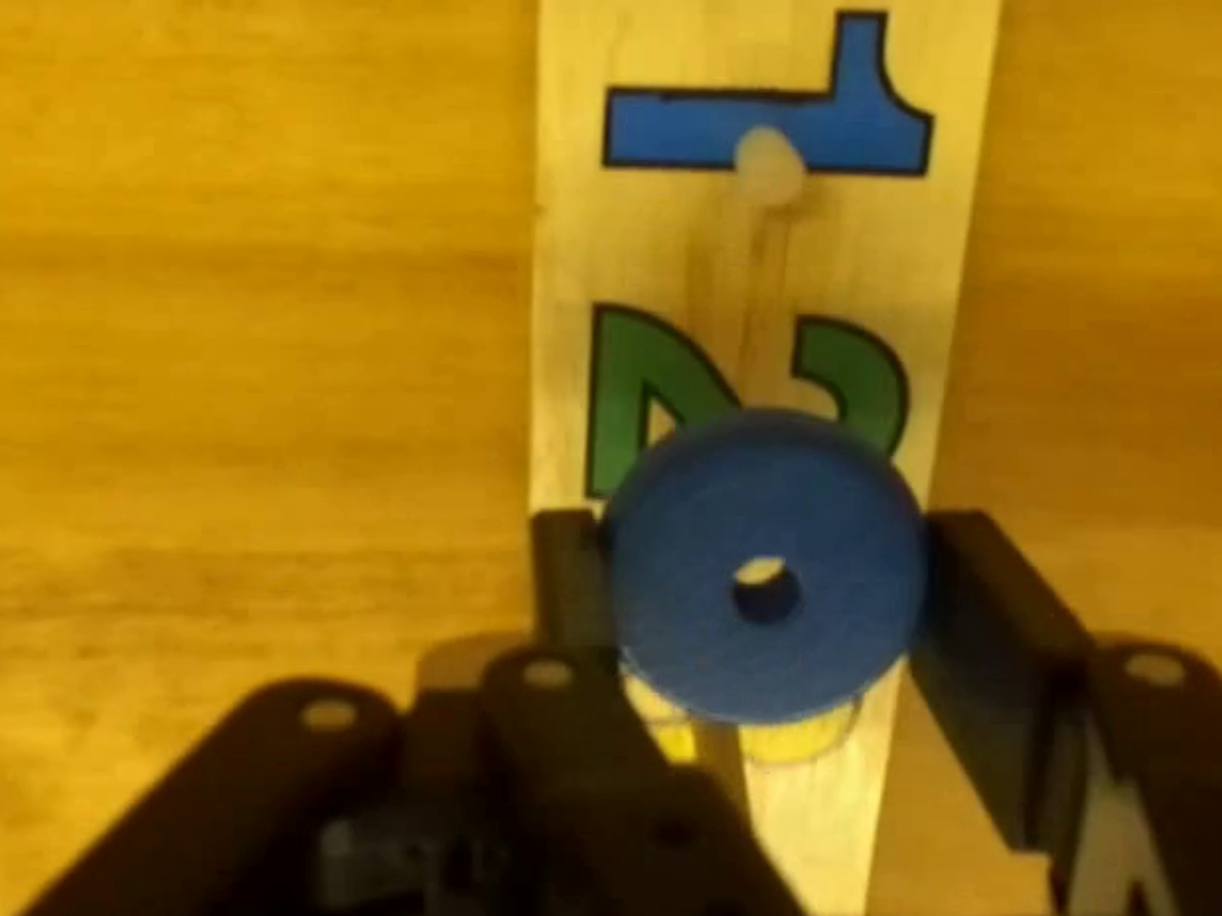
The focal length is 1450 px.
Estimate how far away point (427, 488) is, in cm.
20.6
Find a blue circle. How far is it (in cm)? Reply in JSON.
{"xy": [759, 486], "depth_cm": 16.0}
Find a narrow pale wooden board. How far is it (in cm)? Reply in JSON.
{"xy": [680, 8], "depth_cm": 17.6}
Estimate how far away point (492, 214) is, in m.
0.189
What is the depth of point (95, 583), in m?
0.215
